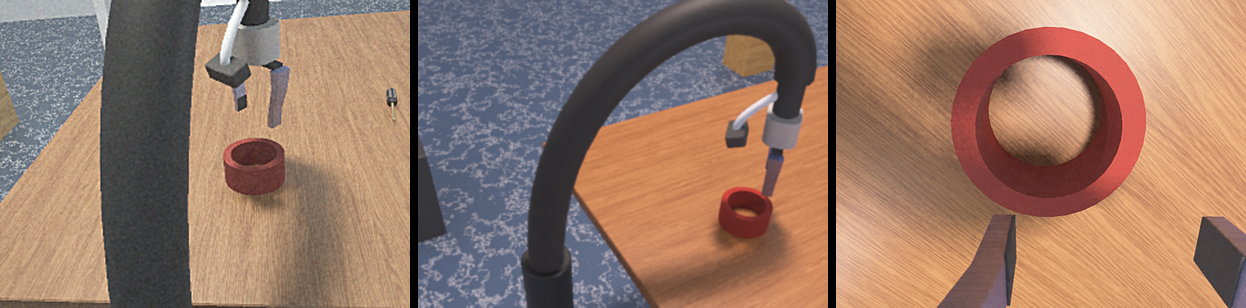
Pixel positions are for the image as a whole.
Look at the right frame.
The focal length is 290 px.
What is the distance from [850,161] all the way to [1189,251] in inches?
10.45

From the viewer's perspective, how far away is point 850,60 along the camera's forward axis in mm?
183

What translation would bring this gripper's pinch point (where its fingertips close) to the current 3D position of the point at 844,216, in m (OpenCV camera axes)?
(-0.173, 0.013, 0.103)

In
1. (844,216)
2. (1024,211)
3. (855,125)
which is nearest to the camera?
(1024,211)

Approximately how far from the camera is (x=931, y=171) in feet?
0.686

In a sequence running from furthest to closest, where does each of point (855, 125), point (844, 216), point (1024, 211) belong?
point (844, 216) > point (855, 125) > point (1024, 211)

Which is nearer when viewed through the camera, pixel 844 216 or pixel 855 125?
pixel 855 125

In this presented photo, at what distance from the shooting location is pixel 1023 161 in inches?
8.20

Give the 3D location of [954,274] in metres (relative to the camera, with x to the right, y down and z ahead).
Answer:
(-0.070, 0.098, 0.240)

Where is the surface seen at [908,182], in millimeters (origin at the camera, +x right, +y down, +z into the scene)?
(-96, 21, 212)

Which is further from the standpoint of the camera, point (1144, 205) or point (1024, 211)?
point (1144, 205)

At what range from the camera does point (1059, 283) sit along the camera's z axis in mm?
245

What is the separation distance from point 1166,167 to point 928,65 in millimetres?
177

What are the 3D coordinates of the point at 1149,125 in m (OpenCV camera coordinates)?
(0.074, -0.019, 0.202)

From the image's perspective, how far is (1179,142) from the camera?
206mm

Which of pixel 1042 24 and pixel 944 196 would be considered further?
pixel 944 196

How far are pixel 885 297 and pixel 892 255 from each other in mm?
45

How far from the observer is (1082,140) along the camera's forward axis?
8.03 inches

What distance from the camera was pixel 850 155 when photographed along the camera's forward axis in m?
0.204

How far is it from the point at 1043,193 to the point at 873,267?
0.544 feet

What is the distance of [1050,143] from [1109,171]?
5.6 cm

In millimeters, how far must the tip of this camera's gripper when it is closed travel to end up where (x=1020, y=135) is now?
105

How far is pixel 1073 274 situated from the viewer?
243 millimetres

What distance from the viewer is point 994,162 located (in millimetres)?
172

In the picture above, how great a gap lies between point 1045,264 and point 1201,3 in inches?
8.32

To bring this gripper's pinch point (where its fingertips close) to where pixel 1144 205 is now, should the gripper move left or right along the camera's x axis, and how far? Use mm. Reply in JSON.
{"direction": "right", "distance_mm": 52}
